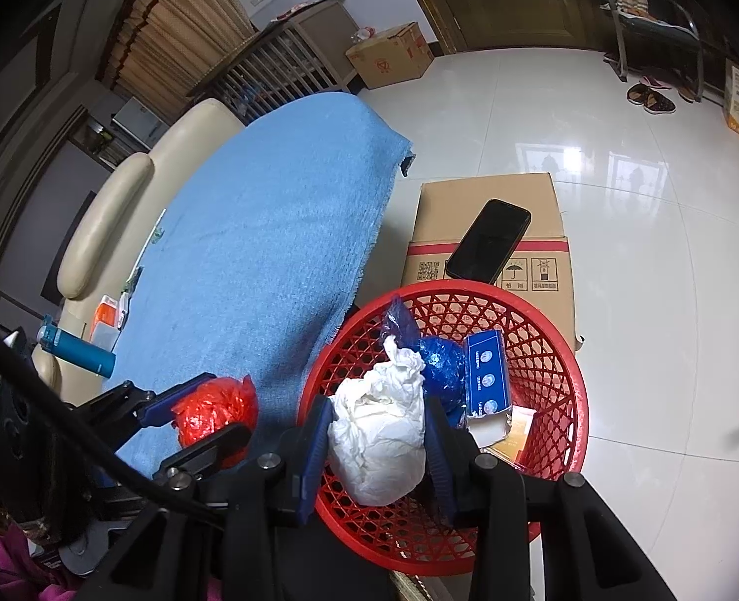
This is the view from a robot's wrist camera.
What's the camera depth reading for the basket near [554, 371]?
200 millimeters.
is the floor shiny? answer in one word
yes
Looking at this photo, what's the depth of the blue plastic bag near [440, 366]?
239 millimeters.
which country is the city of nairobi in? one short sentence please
nairobi is in kenya.
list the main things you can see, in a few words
red basket, phone, cardboard boxes, crumpled bags, teal bottle, sandals
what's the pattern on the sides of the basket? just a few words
open lattice of holes
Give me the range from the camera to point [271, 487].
68 millimeters.
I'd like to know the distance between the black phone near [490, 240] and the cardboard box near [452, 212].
88 millimeters.
